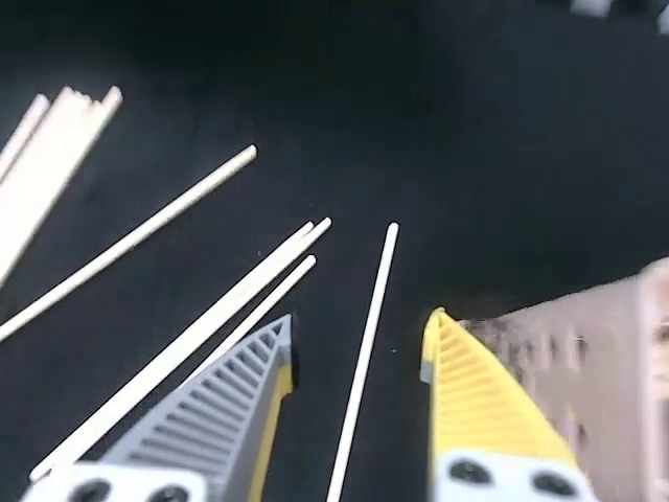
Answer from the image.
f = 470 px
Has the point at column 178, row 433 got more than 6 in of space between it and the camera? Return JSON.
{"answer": false}

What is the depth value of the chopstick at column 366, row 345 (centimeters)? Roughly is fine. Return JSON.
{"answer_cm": 29}

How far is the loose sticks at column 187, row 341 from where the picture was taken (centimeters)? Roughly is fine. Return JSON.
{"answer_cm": 27}

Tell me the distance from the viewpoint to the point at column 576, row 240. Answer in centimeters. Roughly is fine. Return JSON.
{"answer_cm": 32}

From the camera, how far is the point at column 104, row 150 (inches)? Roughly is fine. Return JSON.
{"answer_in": 11}

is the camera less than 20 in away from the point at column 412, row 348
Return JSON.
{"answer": true}

